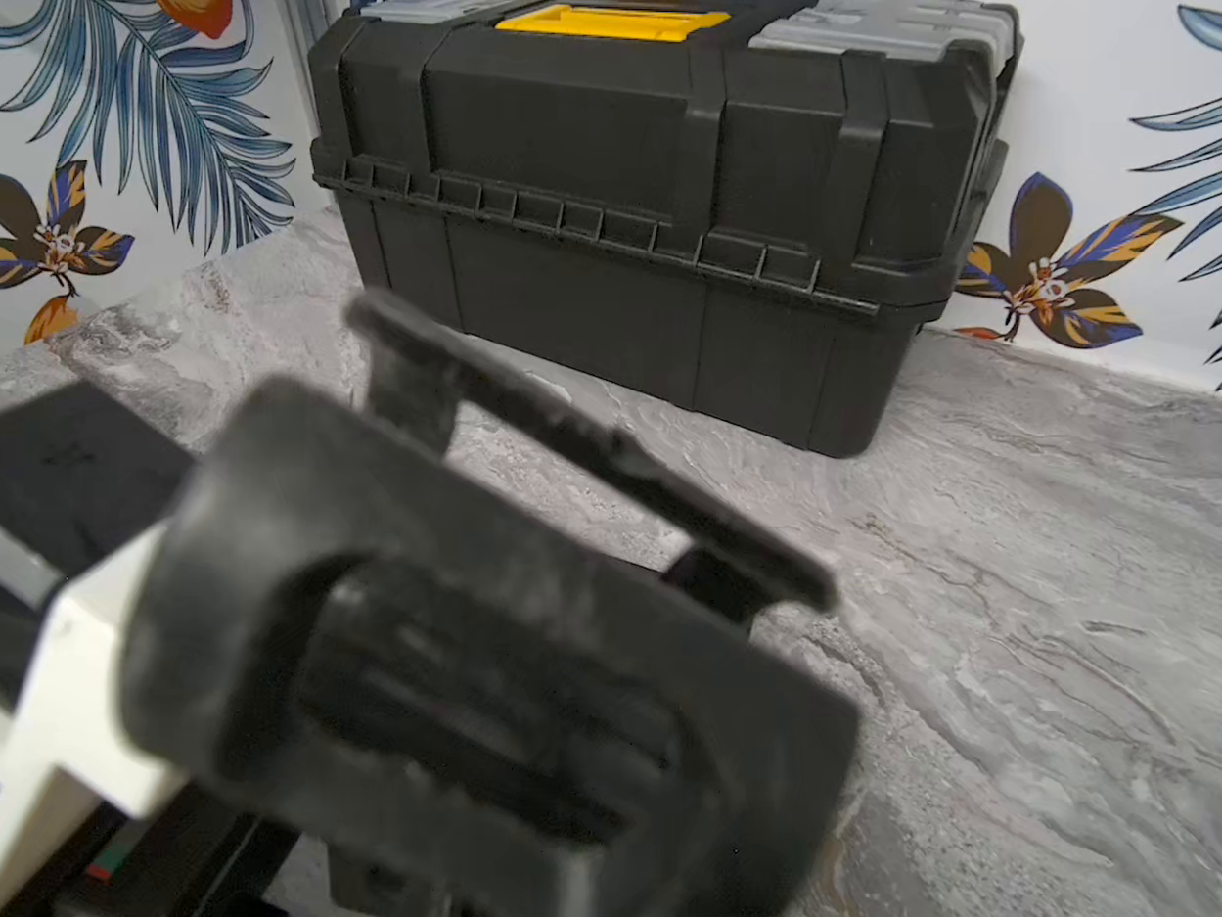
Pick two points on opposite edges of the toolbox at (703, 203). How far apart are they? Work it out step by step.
Real size ≈ 41.5 cm
Edge pixels: (310, 155), (973, 237)
Apparent size = √((973 − 310)² + (237 − 155)²) = 668 px
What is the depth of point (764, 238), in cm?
31.9
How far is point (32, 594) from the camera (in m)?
0.081
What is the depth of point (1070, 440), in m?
0.382
